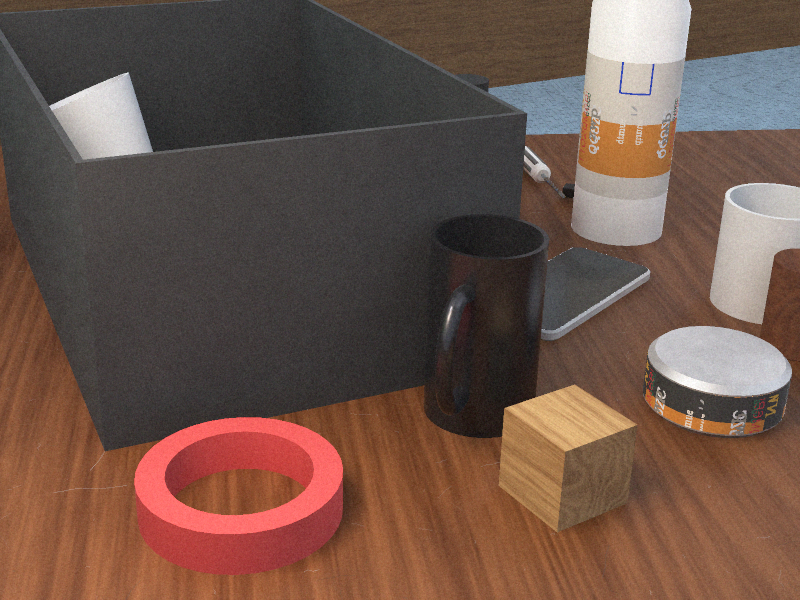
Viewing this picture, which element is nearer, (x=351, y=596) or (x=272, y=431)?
(x=351, y=596)

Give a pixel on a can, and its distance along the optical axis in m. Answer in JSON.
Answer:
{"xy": [716, 381], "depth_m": 0.666}

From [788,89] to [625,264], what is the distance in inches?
160.76

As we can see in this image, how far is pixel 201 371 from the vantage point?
2.142 ft

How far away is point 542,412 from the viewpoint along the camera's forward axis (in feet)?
1.977

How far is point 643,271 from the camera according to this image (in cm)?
87.3

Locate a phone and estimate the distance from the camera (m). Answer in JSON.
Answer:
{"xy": [584, 288], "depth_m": 0.843}

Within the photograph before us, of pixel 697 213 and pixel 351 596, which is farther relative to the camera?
pixel 697 213

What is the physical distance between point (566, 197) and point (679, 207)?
3.94 inches

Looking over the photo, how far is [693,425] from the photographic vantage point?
2.213 ft

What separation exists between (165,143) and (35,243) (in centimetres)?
20.4

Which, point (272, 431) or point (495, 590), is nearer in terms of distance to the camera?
point (495, 590)

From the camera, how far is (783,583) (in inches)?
21.96

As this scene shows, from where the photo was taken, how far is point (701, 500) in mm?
619

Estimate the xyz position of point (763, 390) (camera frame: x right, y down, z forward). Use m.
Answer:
(0.209, 0.052, 0.663)

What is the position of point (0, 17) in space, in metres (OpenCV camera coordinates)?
(-0.308, -0.218, 0.887)

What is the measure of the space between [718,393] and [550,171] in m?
0.444

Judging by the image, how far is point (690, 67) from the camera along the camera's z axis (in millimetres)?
4927

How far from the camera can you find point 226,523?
551 millimetres
